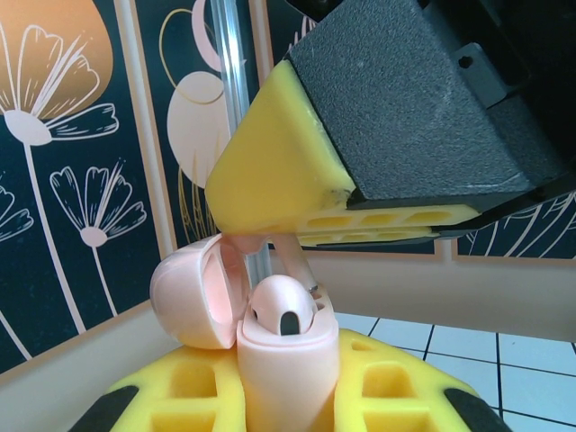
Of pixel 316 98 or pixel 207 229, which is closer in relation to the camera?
pixel 316 98

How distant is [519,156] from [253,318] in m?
0.067

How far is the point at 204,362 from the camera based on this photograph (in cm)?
8.1

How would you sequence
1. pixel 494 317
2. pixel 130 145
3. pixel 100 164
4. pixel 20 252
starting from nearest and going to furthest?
pixel 20 252 → pixel 100 164 → pixel 130 145 → pixel 494 317

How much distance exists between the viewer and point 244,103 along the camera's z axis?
32.26 inches

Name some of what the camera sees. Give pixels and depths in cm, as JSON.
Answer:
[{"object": "charging case", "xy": [288, 369], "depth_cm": 7.1}]

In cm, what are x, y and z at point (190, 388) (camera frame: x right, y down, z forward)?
(-2.2, 3.9, 8.2)

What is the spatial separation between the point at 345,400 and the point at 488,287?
0.697 meters

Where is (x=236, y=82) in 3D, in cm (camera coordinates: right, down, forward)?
(-11.4, -30.9, 80.8)

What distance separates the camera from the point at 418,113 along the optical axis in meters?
0.068

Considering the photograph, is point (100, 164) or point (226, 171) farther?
point (100, 164)

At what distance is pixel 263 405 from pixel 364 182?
0.049 meters

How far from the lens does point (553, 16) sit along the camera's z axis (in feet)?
0.236

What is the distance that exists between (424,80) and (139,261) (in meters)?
0.620

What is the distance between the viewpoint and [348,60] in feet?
0.233

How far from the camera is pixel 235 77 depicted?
80.6 cm

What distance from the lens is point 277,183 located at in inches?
2.95

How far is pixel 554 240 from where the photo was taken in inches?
23.35
